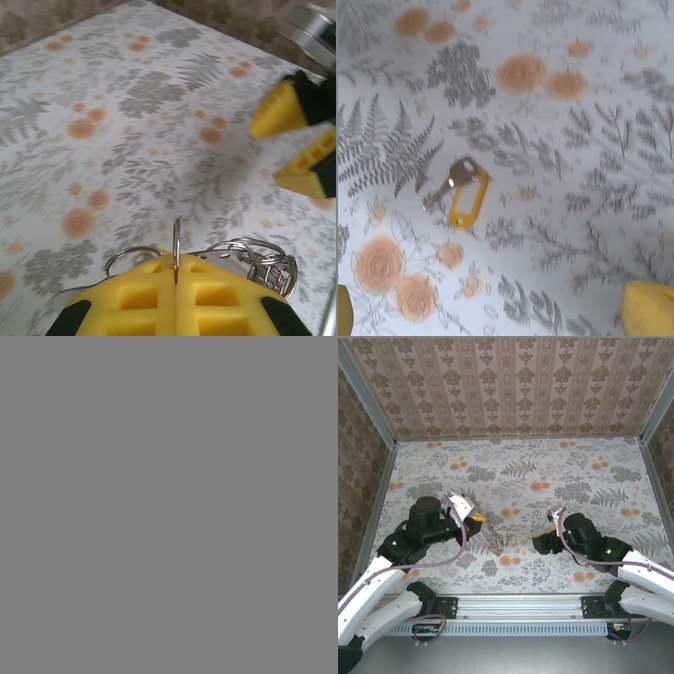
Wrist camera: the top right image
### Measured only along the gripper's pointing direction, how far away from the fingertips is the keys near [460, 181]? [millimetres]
That'd be 175 mm.

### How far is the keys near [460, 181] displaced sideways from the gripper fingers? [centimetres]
Roughly 1.7 cm left for the keys near [460, 181].

